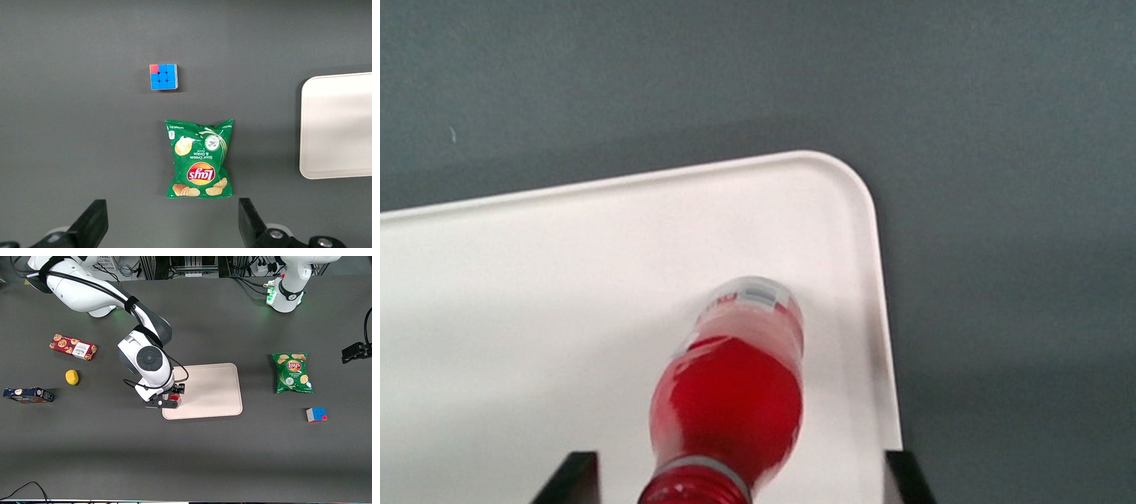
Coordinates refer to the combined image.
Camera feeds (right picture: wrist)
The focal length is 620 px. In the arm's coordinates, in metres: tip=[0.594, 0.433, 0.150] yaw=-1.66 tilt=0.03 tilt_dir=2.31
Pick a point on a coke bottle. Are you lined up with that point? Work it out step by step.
Coke bottle: at (726, 420)
Where the gripper would land: (734, 473)
Error right in the image ≈ -0.004 m
Error up in the image ≈ 0.006 m
Image right, in the arm's axes = (cos(yaw), sin(yaw)) = (cos(-1.66), sin(-1.66)) = (-0.089, -0.996)
Image up, in the arm's axes = (-sin(yaw), cos(yaw)) = (0.996, -0.089)
Move = error right * image right + error up * image up = -0.004 * (-0.089, -0.996) + 0.006 * (0.996, -0.089) = (0.006, 0.003) m
Target = tip + move = (0.594, 0.433) + (0.006, 0.003) = (0.600, 0.436) m
Length of the move = sqrt(0.006^2 + 0.003^2) = 0.007 m
Lined up (within 0.02 m)? 0.007 < 0.02, so yes
